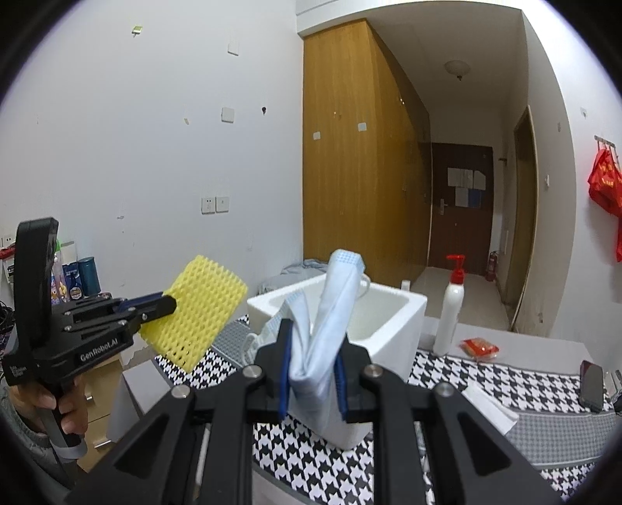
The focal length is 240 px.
Ranking the pale blue face mask @ (331, 311) and point (381, 345) by distance from the camera, which comes out farther? Answer: point (381, 345)
Ranking point (411, 101) and point (319, 460) by distance from the camera, which comes out farther? Answer: point (411, 101)
Ranking point (507, 241) and the small red packet @ (480, 348) by distance from the camera, which comes out farther? Answer: point (507, 241)
Ranking point (516, 251) and point (383, 119) by distance from the camera, which comes out farther? Answer: point (516, 251)
how far apart the pale blue face mask @ (331, 311) and the small red packet @ (480, 348) Answer: 1.5 ft
Given 2.6 ft, is point (368, 264) nearer the camera than that? True or false? Answer: false
Quick check: how far is point (507, 241) from point (411, 101)? Answer: 6.9 ft
